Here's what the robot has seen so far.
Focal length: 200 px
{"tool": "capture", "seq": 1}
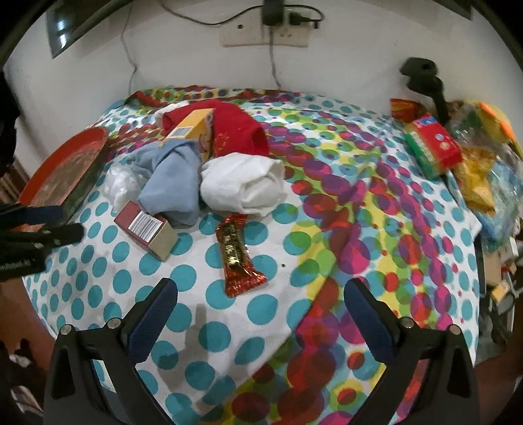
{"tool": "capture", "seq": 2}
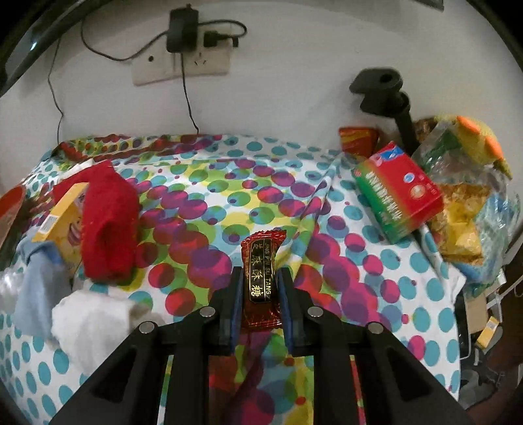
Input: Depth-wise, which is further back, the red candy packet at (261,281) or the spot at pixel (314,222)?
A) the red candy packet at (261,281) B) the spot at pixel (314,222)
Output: B
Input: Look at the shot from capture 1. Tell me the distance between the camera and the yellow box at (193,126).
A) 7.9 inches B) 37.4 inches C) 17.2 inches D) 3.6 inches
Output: A
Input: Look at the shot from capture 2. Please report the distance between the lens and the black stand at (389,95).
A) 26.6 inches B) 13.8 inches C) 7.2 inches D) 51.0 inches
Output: C
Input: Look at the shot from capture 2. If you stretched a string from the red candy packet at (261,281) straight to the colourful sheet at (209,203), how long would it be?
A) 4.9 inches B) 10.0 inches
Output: A
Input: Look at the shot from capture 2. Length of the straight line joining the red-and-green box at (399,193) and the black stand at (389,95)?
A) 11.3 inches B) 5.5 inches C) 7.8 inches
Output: B
